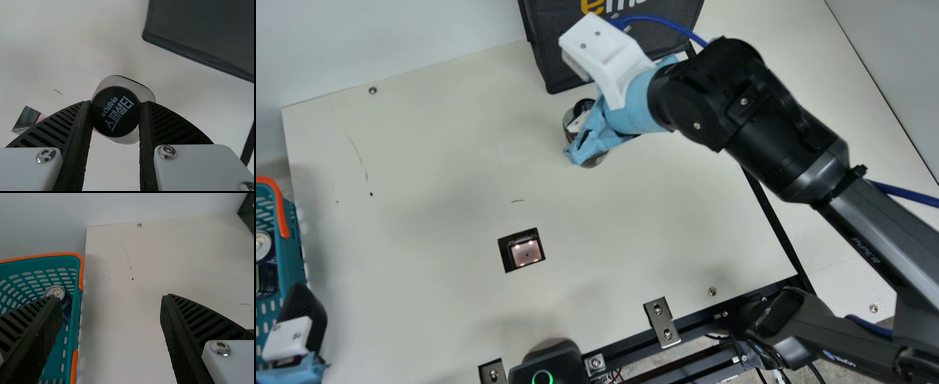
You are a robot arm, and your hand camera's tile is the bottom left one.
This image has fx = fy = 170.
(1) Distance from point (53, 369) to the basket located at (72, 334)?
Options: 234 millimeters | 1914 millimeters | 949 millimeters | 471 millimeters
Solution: 234 millimeters
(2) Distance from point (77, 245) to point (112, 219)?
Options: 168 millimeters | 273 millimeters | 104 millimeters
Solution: 168 millimeters
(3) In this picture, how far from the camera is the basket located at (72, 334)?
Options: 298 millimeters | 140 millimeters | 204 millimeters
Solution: 298 millimeters
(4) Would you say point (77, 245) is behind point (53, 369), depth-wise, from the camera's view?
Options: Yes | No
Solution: Yes
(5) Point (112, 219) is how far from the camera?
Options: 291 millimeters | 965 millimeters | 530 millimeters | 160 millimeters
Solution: 530 millimeters
